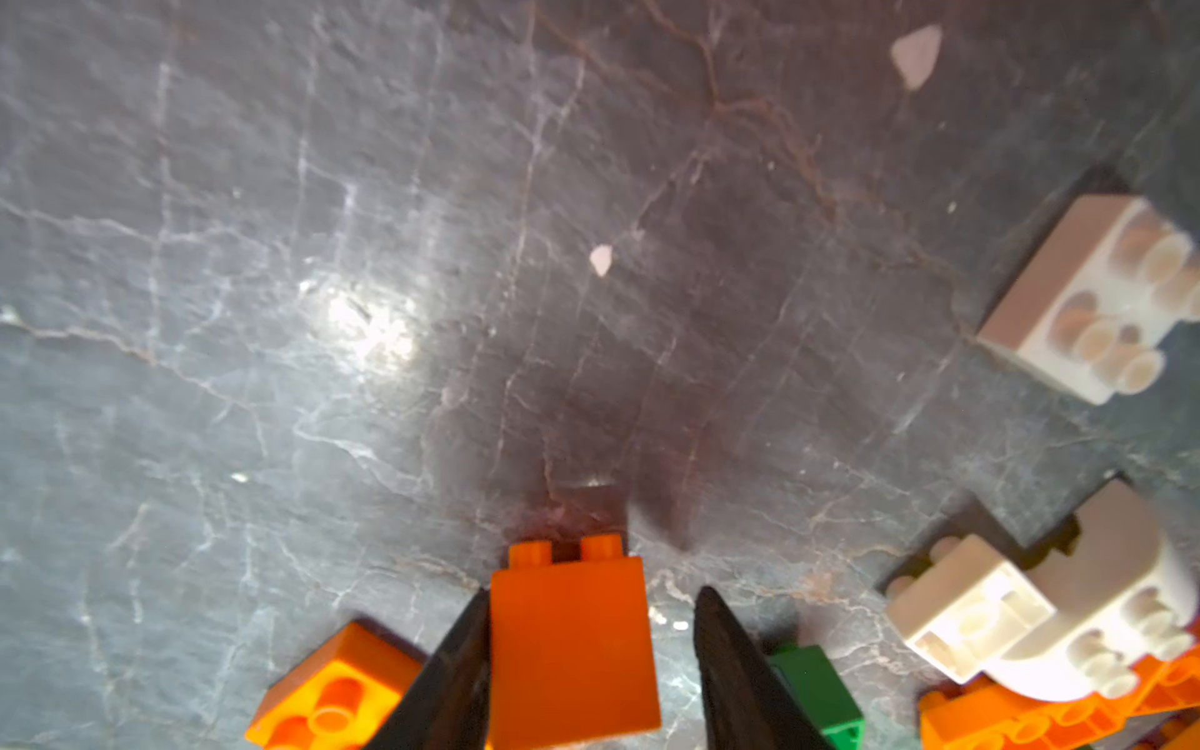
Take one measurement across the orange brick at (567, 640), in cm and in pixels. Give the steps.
True size ≈ 3.2 cm
Edge pixels: (492, 650), (650, 631)
Size in pixels = √((650 - 492)² + (650 - 631)²) = 159 px
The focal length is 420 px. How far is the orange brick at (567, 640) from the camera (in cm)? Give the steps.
Depth = focal length · true size / size in pixels = 420 · 3.2 / 159 = 8.5 cm
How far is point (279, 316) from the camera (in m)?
0.074
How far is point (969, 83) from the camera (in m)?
0.075
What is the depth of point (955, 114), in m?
0.077
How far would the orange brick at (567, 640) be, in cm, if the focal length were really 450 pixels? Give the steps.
Depth = focal length · true size / size in pixels = 450 · 3.2 / 159 = 9.1 cm
